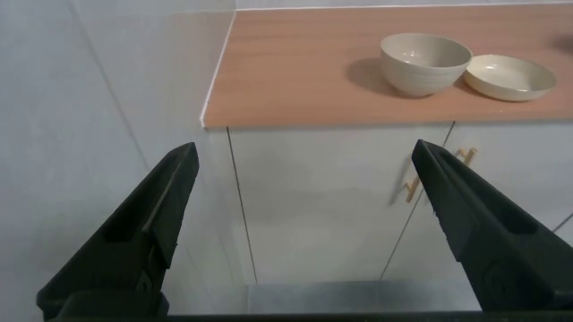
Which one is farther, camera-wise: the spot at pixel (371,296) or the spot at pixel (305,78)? the spot at pixel (371,296)
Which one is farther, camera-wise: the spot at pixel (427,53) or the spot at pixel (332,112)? the spot at pixel (427,53)
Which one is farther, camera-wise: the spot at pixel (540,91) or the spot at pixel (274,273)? the spot at pixel (274,273)
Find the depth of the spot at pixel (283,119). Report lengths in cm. 44.5 cm
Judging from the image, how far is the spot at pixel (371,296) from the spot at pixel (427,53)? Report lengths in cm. 80.8 cm
